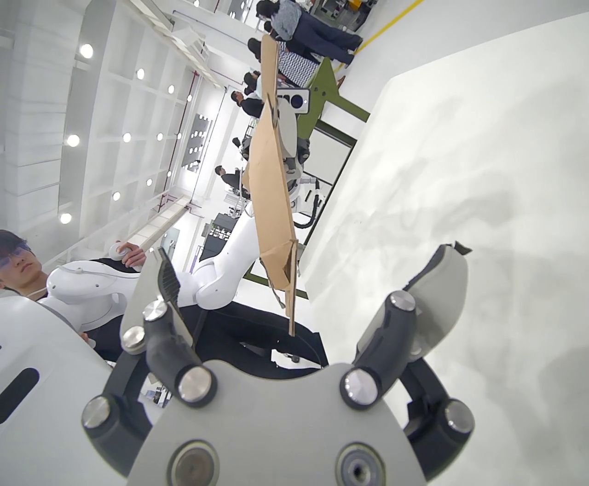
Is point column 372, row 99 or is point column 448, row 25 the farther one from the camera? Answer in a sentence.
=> Measured from the camera, the farther of point column 372, row 99 and point column 448, row 25 is point column 372, row 99.
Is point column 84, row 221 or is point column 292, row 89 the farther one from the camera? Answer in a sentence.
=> Measured from the camera, the farther of point column 84, row 221 and point column 292, row 89 is point column 84, row 221.
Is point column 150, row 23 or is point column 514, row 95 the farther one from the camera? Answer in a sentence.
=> Measured from the camera, the farther of point column 150, row 23 and point column 514, row 95 is point column 150, row 23.
